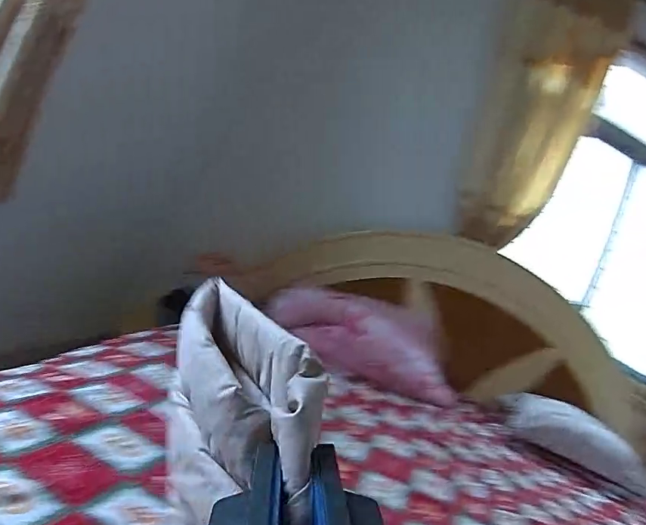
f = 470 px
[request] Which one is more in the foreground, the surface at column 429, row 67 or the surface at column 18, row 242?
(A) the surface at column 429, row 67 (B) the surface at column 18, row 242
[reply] B
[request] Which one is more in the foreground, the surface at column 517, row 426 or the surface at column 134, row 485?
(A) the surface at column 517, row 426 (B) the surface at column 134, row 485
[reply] B
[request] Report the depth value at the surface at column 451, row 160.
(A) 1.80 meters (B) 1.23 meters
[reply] A
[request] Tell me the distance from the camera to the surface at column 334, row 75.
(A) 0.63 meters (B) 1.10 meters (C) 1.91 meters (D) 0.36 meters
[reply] C
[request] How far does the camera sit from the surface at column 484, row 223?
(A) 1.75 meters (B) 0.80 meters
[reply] A
